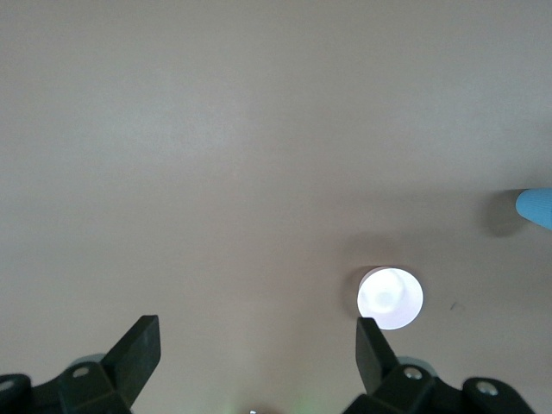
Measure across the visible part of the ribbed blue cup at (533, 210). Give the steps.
Real size ~ 5.8 cm
Endpoints: (533, 189), (533, 222)
Size in pixels = 222 - 189 = 33 px
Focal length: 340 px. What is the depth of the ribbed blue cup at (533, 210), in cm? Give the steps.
Depth = focal length * real size / size in pixels = 340 * 5.8 / 33 = 59.8 cm
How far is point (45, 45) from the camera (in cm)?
59.4
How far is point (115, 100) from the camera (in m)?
0.61
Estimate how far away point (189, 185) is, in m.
0.63
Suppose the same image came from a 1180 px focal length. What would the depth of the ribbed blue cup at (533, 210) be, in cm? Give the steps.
Depth = focal length * real size / size in pixels = 1180 * 5.8 / 33 = 207.4 cm
